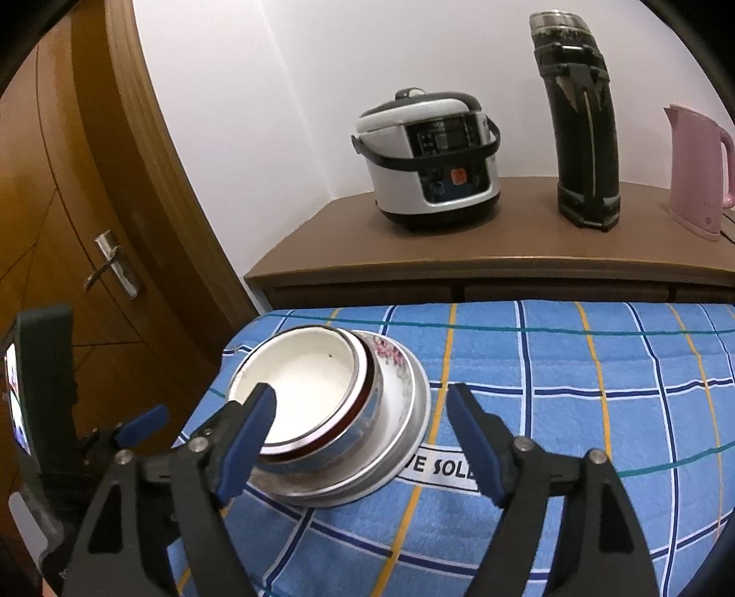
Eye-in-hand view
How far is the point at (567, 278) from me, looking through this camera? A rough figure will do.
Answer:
About 0.28 metres
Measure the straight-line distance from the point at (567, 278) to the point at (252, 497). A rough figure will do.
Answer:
About 0.42 metres
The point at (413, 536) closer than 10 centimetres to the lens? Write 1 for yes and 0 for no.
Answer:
0
